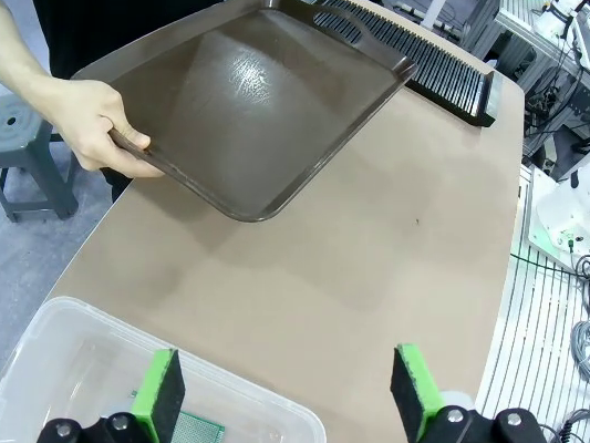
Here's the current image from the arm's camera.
Is the box at (265, 426) or is the spot at pixel (465, 68) the farther one from the camera? Answer: the spot at pixel (465, 68)
In terms of distance from the camera, by what margin does the rack at (431, 61) exceed the spot at pixel (314, 90)? [centimeters] Answer: 30.5cm
Depth estimate for the spot at pixel (264, 81), please. [centimeters] Answer: 48.8cm
Give the depth of the spot at pixel (13, 329) relative to the camera. [centimeters] Answer: 114.0cm
Depth reading at the spot at pixel (43, 199)? [centimeters] Answer: 136.3cm
How far back from the lens is the spot at pixel (63, 298)? [centimeters] Answer: 36.1cm
Guess how far the spot at pixel (401, 264) is from the lens. [centimeters] Answer: 57.6cm
I'm wondering how far the spot at pixel (63, 298) is from the box at (265, 426). [centimeters] Answer: 27.5cm
